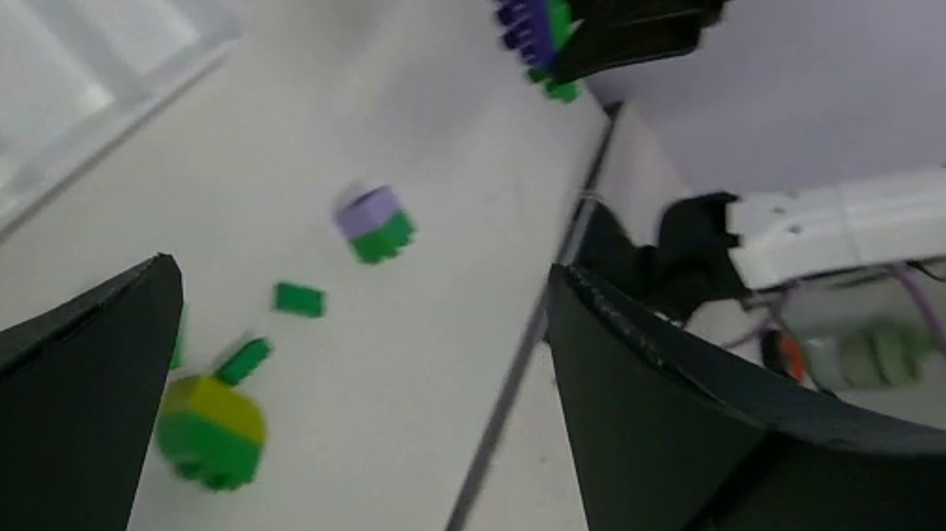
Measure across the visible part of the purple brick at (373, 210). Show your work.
Actual span ≈ 4.3 cm
Opposite edges: (340, 230), (395, 198)
Apparent span = √((395 − 340)² + (230 − 198)²) = 64 px
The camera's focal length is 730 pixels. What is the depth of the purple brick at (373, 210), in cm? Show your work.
Depth = focal length × actual span / apparent span = 730 × 4.3 / 64 = 49.0 cm
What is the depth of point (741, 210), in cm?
58.0
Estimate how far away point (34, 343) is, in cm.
9.7
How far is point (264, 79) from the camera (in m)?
0.50
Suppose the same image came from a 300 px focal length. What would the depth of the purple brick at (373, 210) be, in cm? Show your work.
Depth = focal length × actual span / apparent span = 300 × 4.3 / 64 = 20.2 cm
